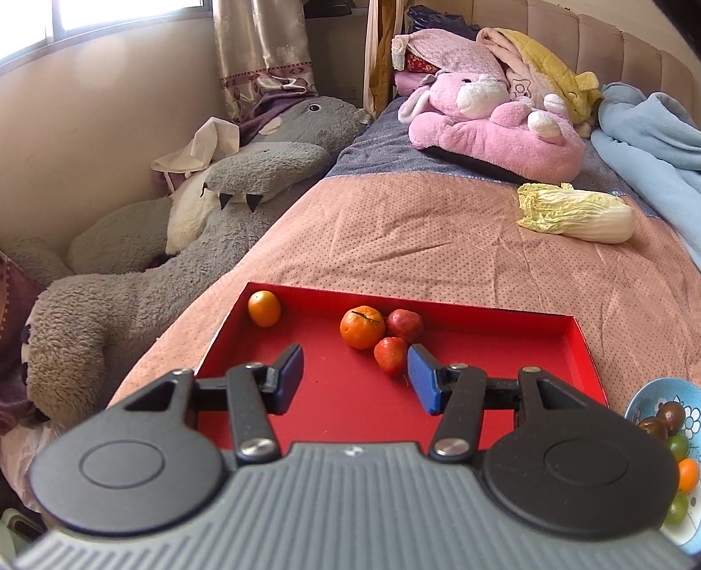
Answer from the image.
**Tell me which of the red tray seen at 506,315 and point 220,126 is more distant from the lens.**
Point 220,126

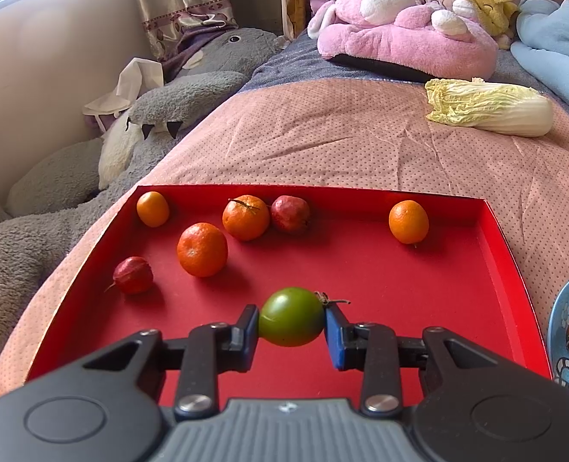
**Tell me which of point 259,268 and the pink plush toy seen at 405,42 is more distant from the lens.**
The pink plush toy seen at 405,42

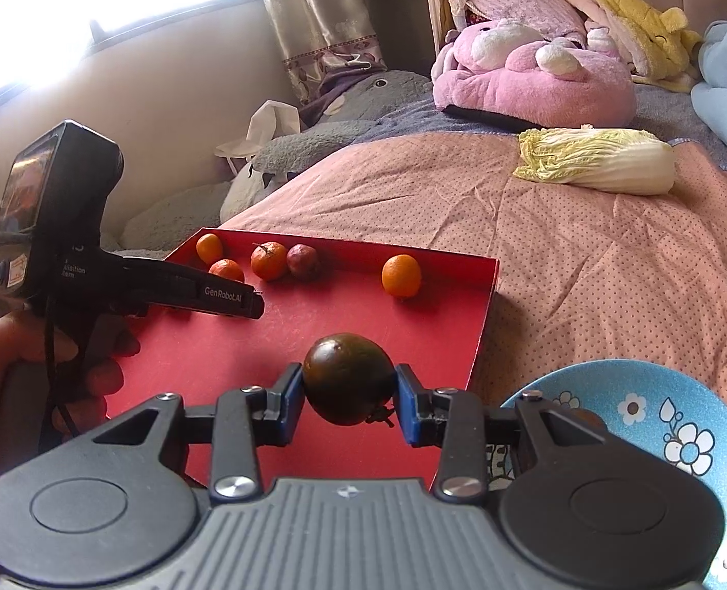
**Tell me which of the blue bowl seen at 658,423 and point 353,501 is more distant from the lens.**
The blue bowl seen at 658,423

